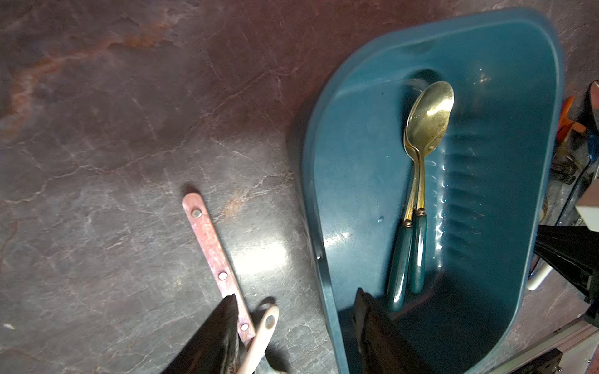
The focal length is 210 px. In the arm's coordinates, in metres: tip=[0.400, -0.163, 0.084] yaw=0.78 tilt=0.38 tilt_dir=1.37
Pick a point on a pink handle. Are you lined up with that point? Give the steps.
Pink handle: at (210, 246)
Where the gripper would land: (268, 232)
Offset right in the picture: about -0.040 m
Offset up in the picture: about 0.001 m
Picture right, in the arm's axes = (cos(yaw), sin(yaw)) = (cos(0.78), sin(0.78)) = (0.711, 0.703)
Picture up, in the arm's axes = (-sin(yaw), cos(yaw)) = (-0.703, 0.711)
Move = offset right * picture right + offset up * picture up = -0.040 * (0.711, 0.703) + 0.001 * (-0.703, 0.711) = (-0.029, -0.027) m
Target = tip + move = (0.400, -0.163) + (-0.029, -0.027) = (0.371, -0.190) m
Distance to move = sqrt((-0.029)^2 + (-0.027)^2) = 0.040 m
Lined up (within 0.02 m)? 0.040 >= 0.02, so no
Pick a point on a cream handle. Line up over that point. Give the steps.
Cream handle: at (264, 330)
Where the gripper would land: (268, 232)
Offset right in the picture: about -0.007 m
Offset up in the picture: about -0.073 m
Picture right, in the arm's axes = (cos(yaw), sin(yaw)) = (cos(0.78), sin(0.78)) = (0.711, 0.703)
Picture up, in the arm's axes = (-sin(yaw), cos(yaw)) = (-0.703, 0.711)
Move = offset right * picture right + offset up * picture up = -0.007 * (0.711, 0.703) + (-0.073) * (-0.703, 0.711) = (0.046, -0.057) m
Target = tip + move = (0.400, -0.163) + (0.046, -0.057) = (0.446, -0.220) m
Distance to move = sqrt(0.046^2 + (-0.057)^2) = 0.073 m
Lined up already (within 0.02 m)? 0.073 >= 0.02, so no
